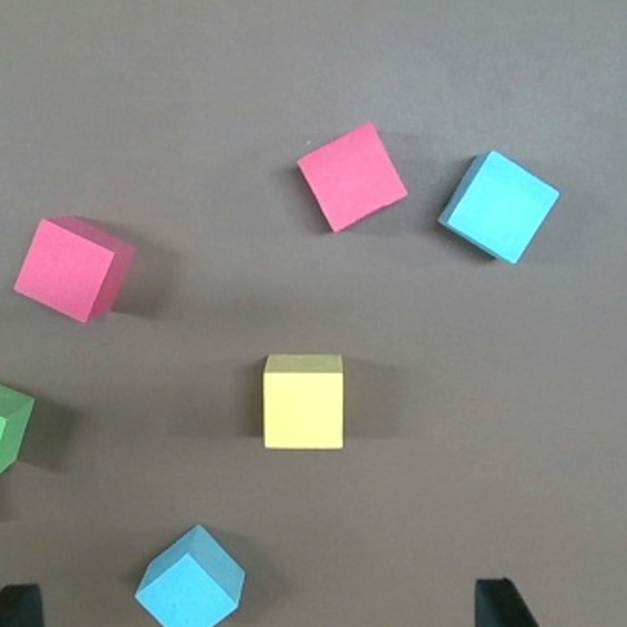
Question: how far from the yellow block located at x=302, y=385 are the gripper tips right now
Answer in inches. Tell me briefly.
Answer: The yellow block located at x=302, y=385 lies roughly 15.1 in from the fingertips.

